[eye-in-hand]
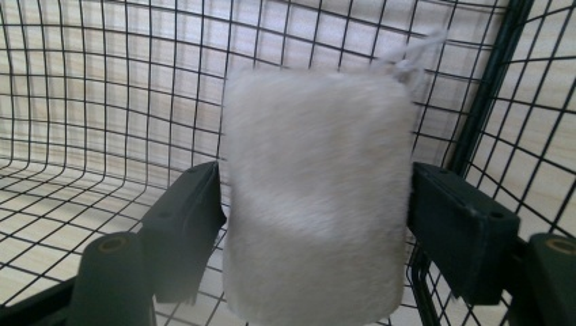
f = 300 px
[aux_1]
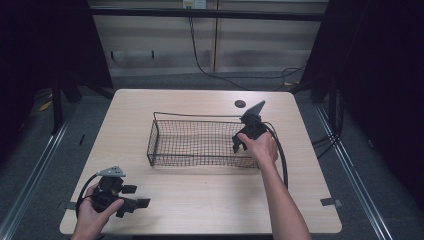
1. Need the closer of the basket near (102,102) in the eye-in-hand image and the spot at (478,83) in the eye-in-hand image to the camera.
spot at (478,83) in the eye-in-hand image
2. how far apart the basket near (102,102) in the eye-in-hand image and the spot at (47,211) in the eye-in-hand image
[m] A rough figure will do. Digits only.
0.09
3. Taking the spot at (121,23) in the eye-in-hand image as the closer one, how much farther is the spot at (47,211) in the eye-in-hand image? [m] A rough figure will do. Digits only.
0.05
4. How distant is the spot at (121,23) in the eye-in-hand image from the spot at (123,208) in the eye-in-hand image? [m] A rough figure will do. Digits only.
0.10
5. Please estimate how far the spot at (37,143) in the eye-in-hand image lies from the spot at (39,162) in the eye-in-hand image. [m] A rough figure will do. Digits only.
0.01
